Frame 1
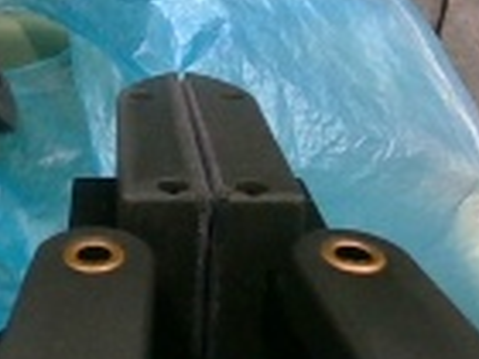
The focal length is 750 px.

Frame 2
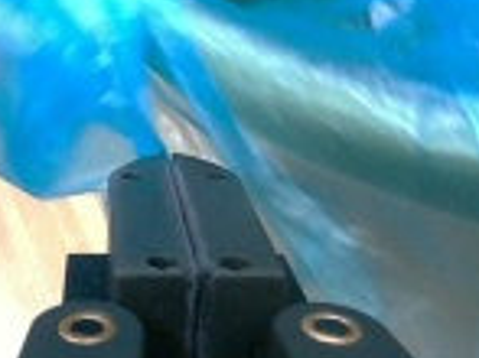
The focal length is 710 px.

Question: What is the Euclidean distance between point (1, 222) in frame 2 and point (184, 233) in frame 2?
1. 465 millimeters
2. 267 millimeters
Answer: 2

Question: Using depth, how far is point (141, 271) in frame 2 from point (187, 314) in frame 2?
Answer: 7 millimeters

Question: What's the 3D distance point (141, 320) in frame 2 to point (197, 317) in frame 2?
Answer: 6 millimeters

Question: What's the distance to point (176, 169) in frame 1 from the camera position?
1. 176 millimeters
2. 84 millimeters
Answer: 2

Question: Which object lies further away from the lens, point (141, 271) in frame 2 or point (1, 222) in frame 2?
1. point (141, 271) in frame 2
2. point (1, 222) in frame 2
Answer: 2

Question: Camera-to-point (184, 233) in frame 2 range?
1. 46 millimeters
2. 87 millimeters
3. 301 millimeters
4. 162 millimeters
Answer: 2

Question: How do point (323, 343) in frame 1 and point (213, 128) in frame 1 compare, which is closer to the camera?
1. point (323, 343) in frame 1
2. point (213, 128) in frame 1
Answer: 1

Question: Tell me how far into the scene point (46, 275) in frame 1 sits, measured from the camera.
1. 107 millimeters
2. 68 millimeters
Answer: 2

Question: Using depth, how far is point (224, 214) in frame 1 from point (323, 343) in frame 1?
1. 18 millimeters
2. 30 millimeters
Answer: 1

